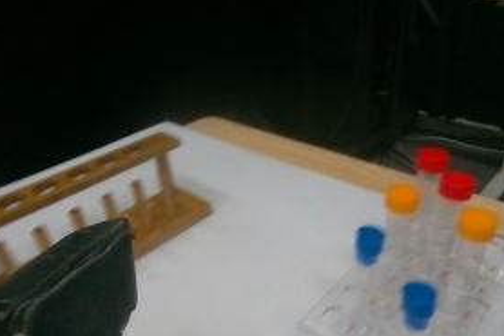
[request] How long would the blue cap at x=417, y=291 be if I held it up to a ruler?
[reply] ~0.022 metres
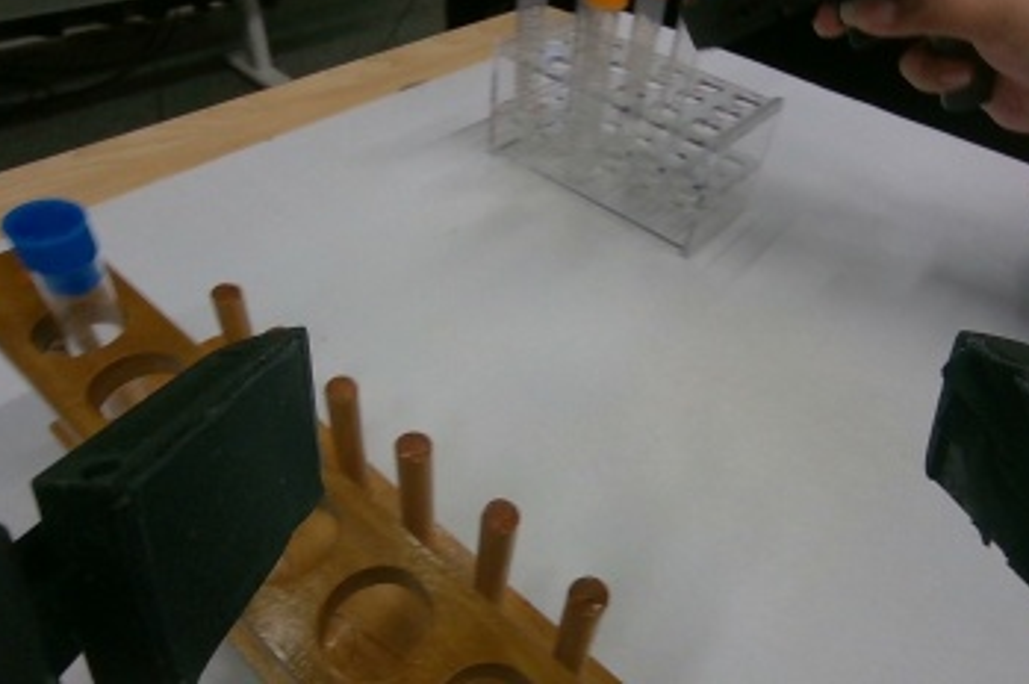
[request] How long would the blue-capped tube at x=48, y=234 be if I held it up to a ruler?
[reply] ~0.041 metres
